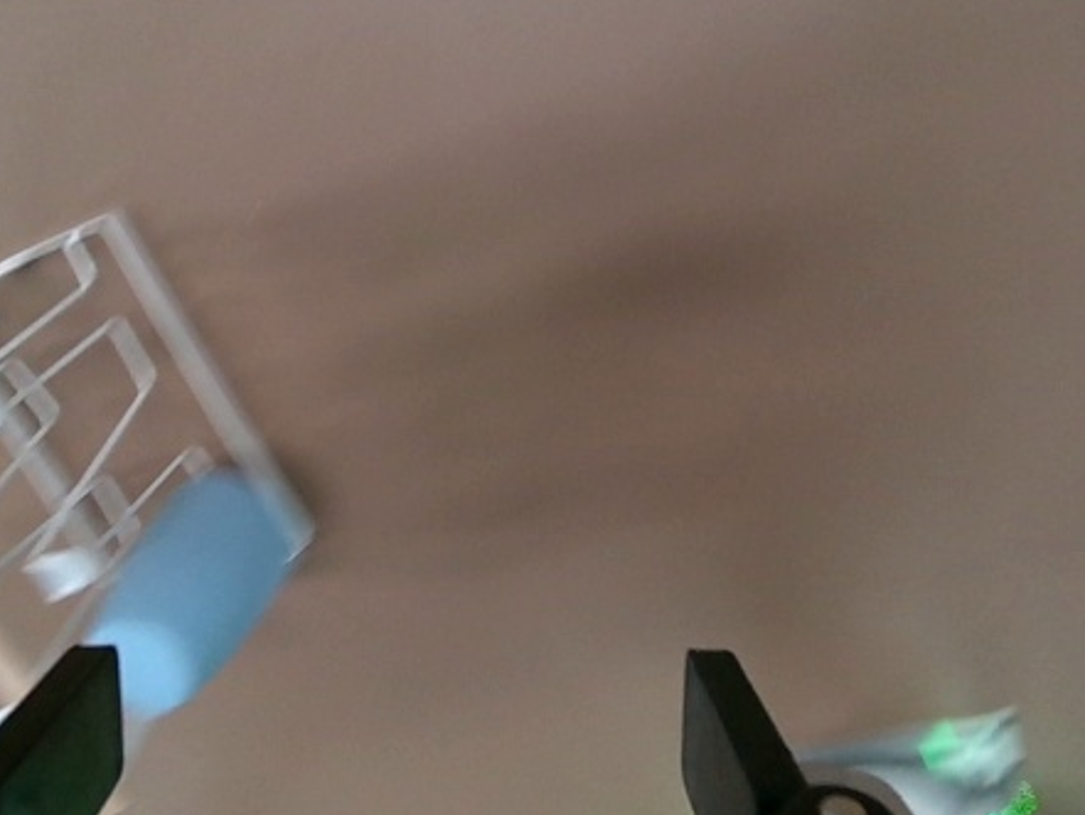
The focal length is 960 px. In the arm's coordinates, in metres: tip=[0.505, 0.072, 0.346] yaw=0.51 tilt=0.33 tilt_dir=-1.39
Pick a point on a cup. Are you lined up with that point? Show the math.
Cup: at (188, 584)
Going straight down, the gripper lands at: (520, 161)
Offset right in the image ≈ -0.155 m
Offset up in the image ≈ -0.180 m
Image right, in the arm's axes = (cos(yaw), sin(yaw)) = (cos(0.51), sin(0.51)) = (0.873, 0.488)
Image up, in the arm's axes = (-sin(yaw), cos(yaw)) = (-0.488, 0.873)
Move = offset right · image right + offset up · image up = -0.155 · (0.873, 0.488) + (-0.180) · (-0.488, 0.873) = (-0.047, -0.233) m
Goal = tip + move = (0.505, 0.072) + (-0.047, -0.233) = (0.458, -0.161) m
Distance to move = √((-0.047)² + (-0.233)²) = 0.238 m
Lined up (within 0.02 m)? 0.238 ≥ 0.02, so no
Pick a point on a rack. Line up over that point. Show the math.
Rack: at (139, 286)
Going straight down, the gripper lands at: (520, 161)
Offset right in the image ≈ -0.210 m
Offset up in the image ≈ -0.070 m
Image right, in the arm's axes = (cos(yaw), sin(yaw)) = (cos(0.51), sin(0.51)) = (0.873, 0.488)
Image up, in the arm's axes = (-sin(yaw), cos(yaw)) = (-0.488, 0.873)
Move = offset right · image right + offset up · image up = -0.210 · (0.873, 0.488) + (-0.070) · (-0.488, 0.873) = (-0.149, -0.164) m
Goal = tip + move = (0.505, 0.072) + (-0.149, -0.164) = (0.356, -0.092) m
Distance to move = √((-0.149)² + (-0.164)²) = 0.222 m
Lined up already (within 0.02 m)? 0.222 ≥ 0.02, so no
